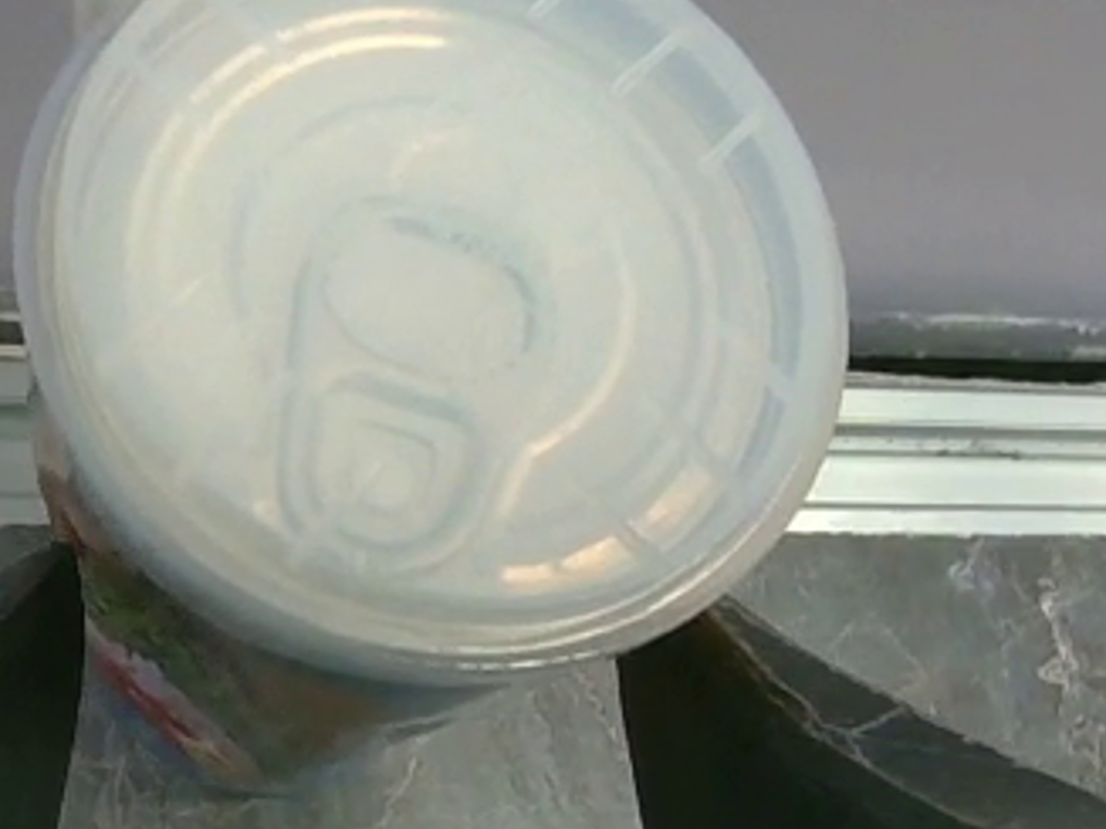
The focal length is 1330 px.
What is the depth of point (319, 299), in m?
0.09
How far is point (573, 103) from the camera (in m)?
0.10
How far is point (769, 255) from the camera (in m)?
0.10
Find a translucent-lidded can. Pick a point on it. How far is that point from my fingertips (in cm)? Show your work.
Where the fingertips would meet: pixel (345, 597), depth ~ 14.9 cm
Translucent-lidded can: pixel (434, 272), depth ~ 9.4 cm
Ahead = object depth - fingertip depth = 9.4 - 14.9 = -5.5 cm
Right of the fingertips ~ 0.7 cm
Down from the fingertips ~ -2.9 cm
Straight-line distance = sqrt(ahead**2 + right**2 + down**2) = sqrt((-5.5)**2 + 0.7**2 + (-2.9)**2) = 6.3 cm
